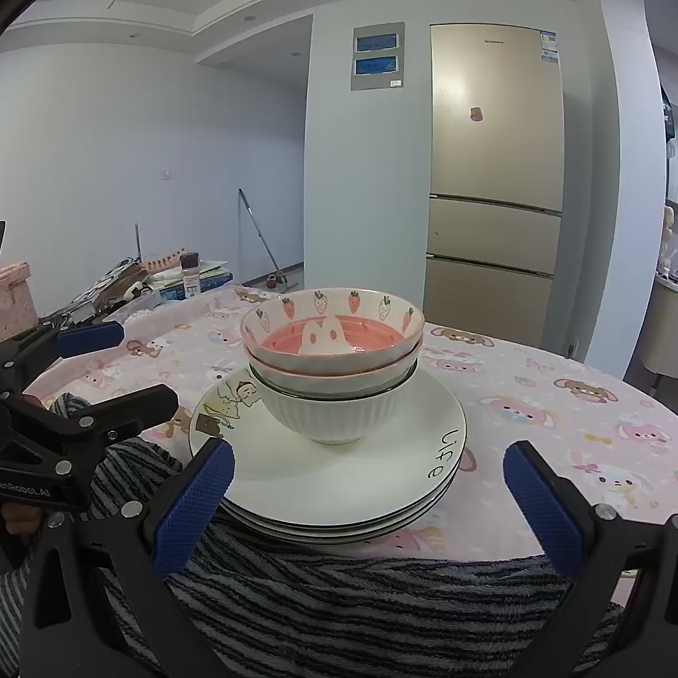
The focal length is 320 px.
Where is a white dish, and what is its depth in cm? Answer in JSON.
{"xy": [331, 422], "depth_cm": 18.6}
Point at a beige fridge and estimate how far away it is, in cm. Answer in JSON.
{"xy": [499, 121], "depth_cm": 90.1}
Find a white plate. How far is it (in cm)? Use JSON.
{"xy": [290, 479], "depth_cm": 20.0}
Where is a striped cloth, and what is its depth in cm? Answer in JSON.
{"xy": [279, 610], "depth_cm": 9.9}
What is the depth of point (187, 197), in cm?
226.3
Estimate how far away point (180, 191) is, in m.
2.18
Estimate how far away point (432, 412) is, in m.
0.26
